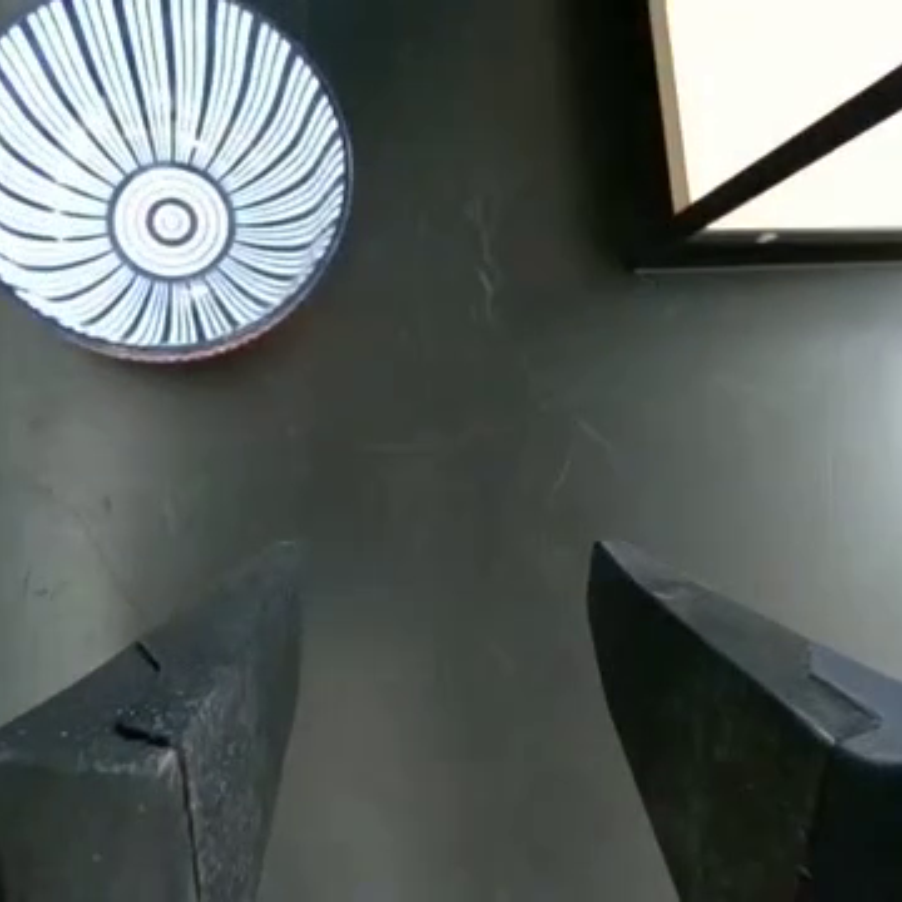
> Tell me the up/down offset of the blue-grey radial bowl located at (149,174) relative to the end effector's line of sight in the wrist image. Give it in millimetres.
Up: 46mm
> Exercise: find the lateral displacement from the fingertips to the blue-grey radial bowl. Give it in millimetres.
Left: 95mm
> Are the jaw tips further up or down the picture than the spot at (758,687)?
Up
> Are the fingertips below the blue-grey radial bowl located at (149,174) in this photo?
Yes
